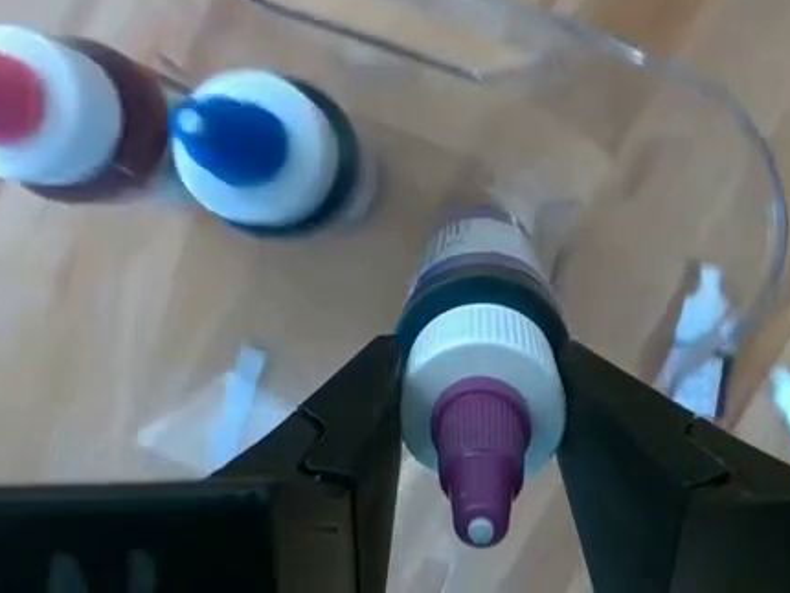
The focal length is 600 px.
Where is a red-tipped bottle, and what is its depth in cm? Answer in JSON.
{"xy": [26, 100], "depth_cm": 10.9}
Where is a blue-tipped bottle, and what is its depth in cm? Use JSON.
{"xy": [258, 151], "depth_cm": 11.0}
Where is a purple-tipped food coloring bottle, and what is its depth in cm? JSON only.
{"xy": [478, 371], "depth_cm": 9.5}
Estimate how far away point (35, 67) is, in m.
0.11
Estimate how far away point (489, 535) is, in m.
0.08
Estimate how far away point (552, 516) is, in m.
0.22
